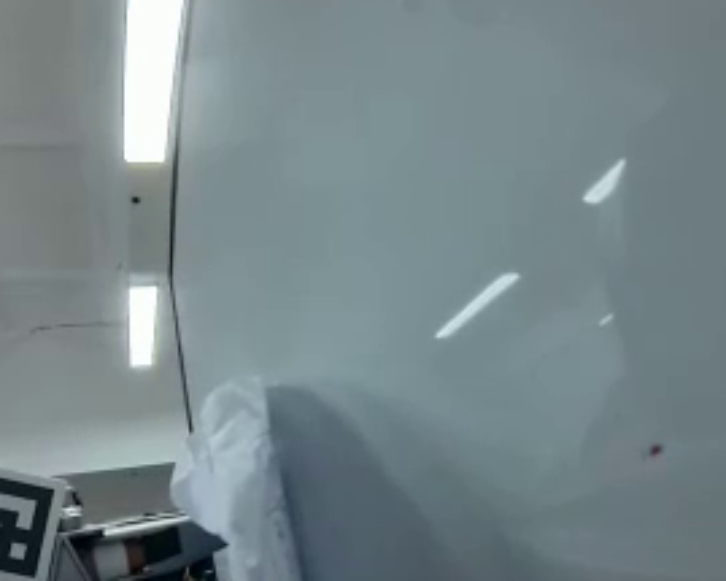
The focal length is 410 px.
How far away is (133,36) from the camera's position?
130.3 cm

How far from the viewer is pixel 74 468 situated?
3452 mm

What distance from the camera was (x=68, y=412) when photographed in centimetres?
368.4

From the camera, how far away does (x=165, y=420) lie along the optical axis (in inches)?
166.44

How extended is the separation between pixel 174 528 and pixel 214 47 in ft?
1.219

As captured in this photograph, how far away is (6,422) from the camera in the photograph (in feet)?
10.688

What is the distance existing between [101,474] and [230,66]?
4910mm

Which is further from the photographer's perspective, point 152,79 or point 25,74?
point 25,74

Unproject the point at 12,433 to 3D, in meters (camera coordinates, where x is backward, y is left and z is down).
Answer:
(-3.246, 3.857, 1.424)

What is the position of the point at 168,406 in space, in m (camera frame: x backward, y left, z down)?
(-4.299, 2.277, 1.322)

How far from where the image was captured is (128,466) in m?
3.764

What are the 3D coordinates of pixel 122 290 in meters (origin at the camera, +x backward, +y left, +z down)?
(-3.571, 2.309, -0.090)

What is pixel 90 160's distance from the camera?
8.406 ft

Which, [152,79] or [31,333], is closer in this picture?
[152,79]

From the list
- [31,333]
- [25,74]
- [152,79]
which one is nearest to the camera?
[152,79]

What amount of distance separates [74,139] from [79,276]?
4.688ft

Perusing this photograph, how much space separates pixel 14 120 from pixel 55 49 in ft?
1.855

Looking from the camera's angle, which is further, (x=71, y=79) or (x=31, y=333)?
(x=31, y=333)

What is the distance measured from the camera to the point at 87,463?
3.553 metres

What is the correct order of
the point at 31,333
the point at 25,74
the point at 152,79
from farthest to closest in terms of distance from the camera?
the point at 31,333, the point at 25,74, the point at 152,79

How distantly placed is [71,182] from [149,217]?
0.695 meters

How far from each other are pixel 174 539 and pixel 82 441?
4.779m

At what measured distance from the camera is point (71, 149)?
2433 mm
